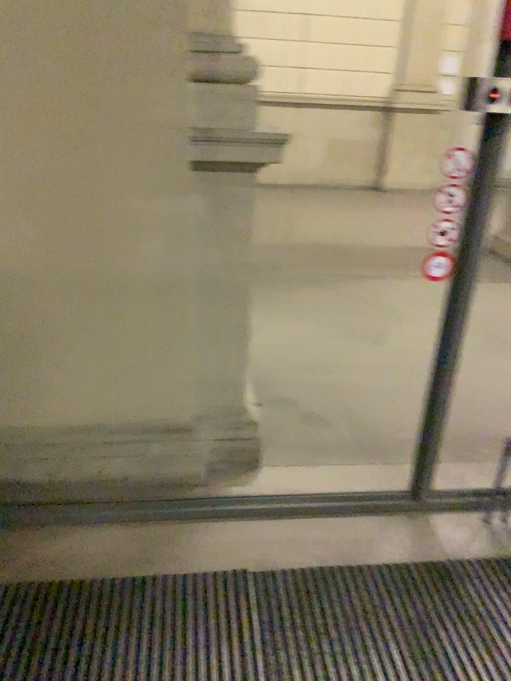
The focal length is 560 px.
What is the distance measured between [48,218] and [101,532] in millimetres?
1087

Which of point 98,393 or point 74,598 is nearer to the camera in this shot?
point 74,598

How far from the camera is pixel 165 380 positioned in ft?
7.04

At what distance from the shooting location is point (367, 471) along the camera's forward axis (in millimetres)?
2395

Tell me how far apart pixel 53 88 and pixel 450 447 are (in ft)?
7.02

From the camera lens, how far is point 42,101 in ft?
5.60

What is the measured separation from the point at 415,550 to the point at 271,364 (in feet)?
4.89

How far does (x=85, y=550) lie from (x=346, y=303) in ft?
9.33

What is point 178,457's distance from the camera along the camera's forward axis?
224 cm

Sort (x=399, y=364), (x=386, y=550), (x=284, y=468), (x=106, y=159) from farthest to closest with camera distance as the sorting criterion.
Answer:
1. (x=399, y=364)
2. (x=284, y=468)
3. (x=386, y=550)
4. (x=106, y=159)

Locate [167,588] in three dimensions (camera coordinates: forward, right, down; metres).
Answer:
(1.77, -0.27, 0.80)

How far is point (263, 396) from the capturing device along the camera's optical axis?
2.94 meters

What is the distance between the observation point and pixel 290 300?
4250 mm

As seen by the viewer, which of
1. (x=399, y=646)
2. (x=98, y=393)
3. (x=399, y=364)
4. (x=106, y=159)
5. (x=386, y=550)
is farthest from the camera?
(x=399, y=364)

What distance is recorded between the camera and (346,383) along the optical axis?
122 inches

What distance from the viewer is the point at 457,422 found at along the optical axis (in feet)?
9.00

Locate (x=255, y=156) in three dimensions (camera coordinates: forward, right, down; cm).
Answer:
(188, 0, -59)

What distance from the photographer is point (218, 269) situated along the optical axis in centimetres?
206

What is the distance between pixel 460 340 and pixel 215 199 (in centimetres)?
96

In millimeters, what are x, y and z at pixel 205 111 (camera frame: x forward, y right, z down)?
(1808, -159, -710)

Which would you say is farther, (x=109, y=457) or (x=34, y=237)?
(x=109, y=457)

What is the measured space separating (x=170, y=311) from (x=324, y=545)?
3.24 ft

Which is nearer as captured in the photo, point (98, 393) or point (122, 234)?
point (122, 234)
